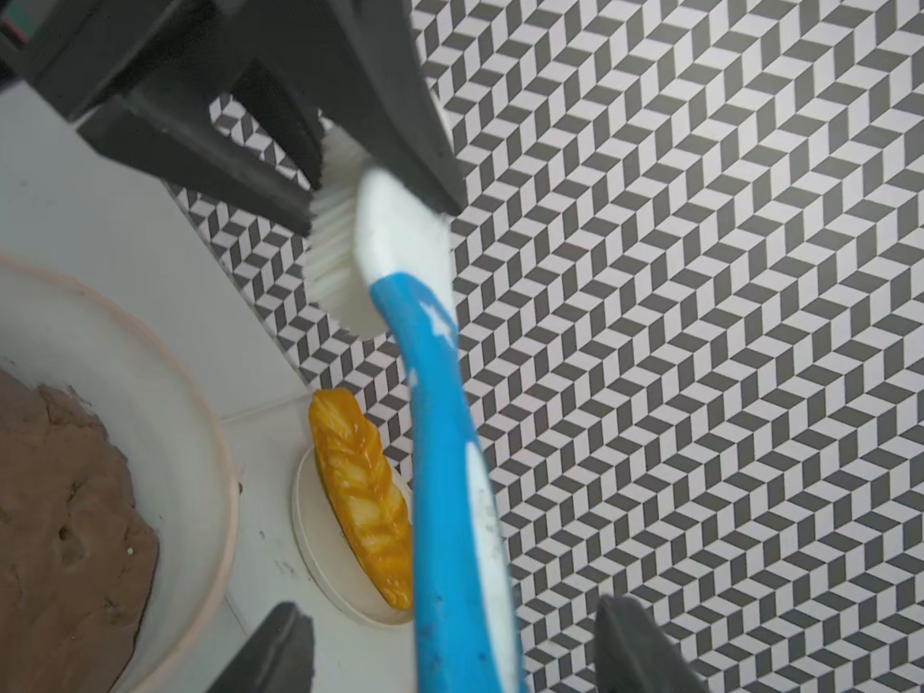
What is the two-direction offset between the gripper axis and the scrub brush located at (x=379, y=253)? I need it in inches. 0.5 inches to the left and 1.7 inches up
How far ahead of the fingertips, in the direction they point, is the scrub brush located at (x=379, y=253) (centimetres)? 5.0 centimetres
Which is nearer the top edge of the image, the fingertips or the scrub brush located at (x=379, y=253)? the scrub brush located at (x=379, y=253)
